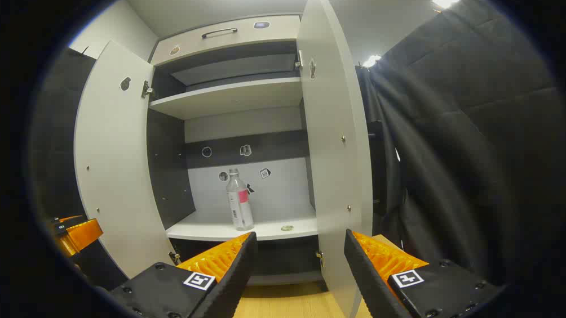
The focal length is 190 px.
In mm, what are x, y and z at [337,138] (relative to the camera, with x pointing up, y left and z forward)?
(30, -70, 221)

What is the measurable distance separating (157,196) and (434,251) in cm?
126.3

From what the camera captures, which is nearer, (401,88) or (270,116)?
(270,116)

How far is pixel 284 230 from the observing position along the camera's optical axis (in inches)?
18.48

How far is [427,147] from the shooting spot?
0.727m

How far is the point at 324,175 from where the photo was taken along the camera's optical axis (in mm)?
316

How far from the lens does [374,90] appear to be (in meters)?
1.120

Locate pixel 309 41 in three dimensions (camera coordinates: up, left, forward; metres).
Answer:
(0.261, -0.046, 0.278)

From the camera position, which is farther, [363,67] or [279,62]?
[363,67]

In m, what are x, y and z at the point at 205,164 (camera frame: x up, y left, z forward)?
(-0.022, 0.293, 0.635)

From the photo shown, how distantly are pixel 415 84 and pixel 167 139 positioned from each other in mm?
1214

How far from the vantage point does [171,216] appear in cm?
45.5

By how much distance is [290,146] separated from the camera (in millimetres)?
655

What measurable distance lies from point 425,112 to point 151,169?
1.192 m

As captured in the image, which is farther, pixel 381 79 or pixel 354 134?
pixel 381 79

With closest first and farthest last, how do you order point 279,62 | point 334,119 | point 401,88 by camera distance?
point 334,119 → point 279,62 → point 401,88

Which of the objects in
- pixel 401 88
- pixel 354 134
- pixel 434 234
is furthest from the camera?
pixel 401 88

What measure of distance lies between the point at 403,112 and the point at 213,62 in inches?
40.59

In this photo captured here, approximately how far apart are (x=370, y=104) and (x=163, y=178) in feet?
4.130

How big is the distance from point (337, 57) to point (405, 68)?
1.025 meters

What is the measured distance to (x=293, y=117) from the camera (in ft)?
2.139

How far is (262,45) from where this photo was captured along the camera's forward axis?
0.410 m

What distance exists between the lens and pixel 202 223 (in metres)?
0.497
